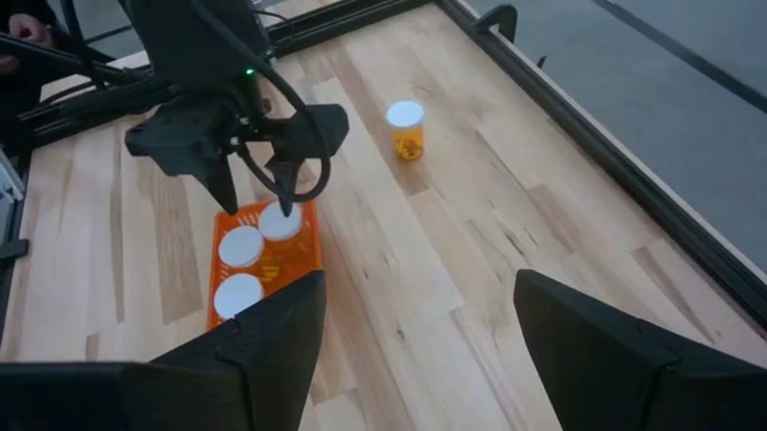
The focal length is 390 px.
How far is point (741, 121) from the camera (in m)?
1.545
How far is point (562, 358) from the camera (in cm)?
8.2
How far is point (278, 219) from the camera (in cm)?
39.9
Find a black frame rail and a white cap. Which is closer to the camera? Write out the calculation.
Black frame rail: at (333, 19), depth ~ 70.0 cm
White cap: at (241, 291), depth ~ 36.1 cm
Comparison: 36.1 < 70.0
Answer: white cap
